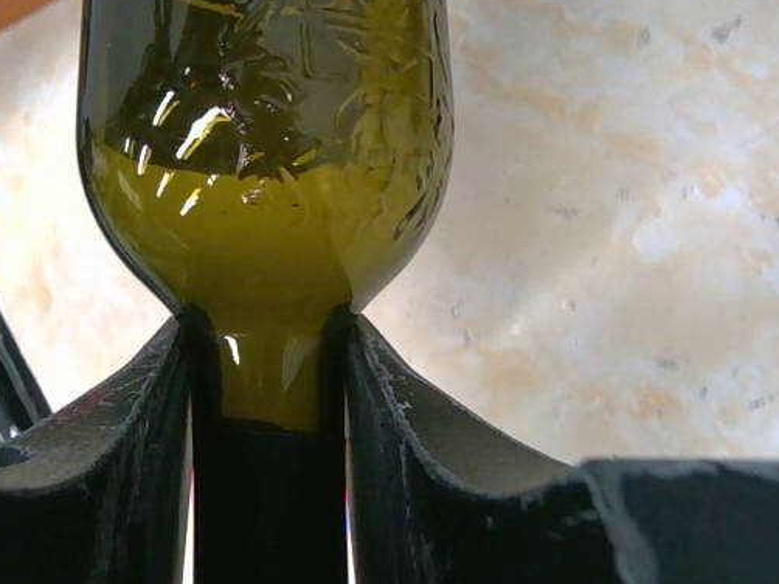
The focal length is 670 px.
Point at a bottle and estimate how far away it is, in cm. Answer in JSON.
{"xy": [266, 107], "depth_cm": 10.7}
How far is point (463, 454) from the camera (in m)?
0.07
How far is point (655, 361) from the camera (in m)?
0.23
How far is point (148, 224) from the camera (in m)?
0.11
